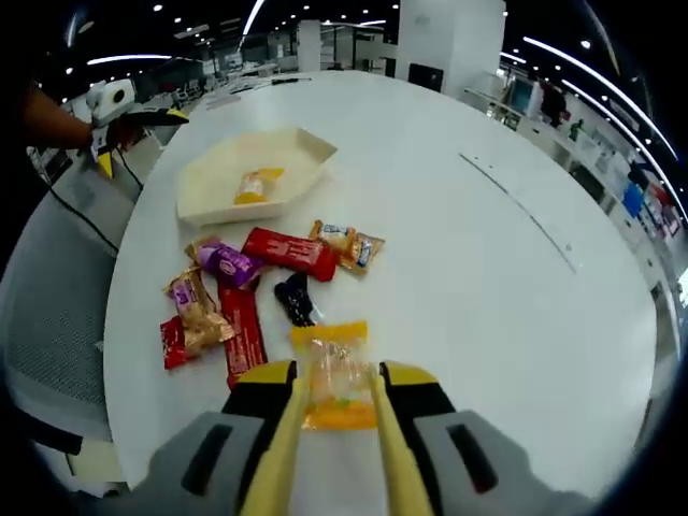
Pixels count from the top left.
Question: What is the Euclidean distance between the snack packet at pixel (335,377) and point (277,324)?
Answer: My estimate is 59 mm.

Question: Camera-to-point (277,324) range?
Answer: About 157 mm.

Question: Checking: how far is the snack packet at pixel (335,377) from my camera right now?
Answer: Its depth is about 125 mm.

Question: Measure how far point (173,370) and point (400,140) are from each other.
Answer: That's roughly 453 mm.

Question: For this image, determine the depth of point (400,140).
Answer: Somewhere near 357 mm.

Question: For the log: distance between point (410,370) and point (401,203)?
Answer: Around 195 mm, point to point.

